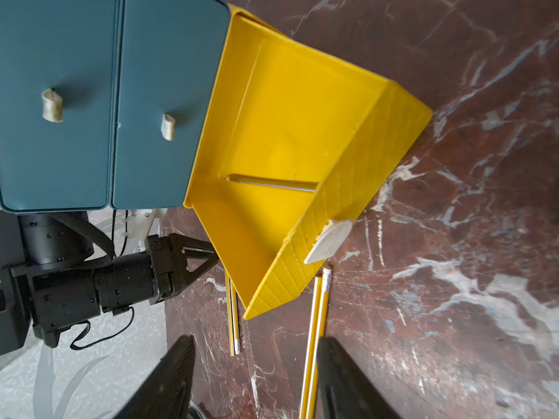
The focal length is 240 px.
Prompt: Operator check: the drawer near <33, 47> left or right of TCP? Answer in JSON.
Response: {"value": "left"}

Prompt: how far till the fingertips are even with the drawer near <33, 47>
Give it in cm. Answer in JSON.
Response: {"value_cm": 10.5}

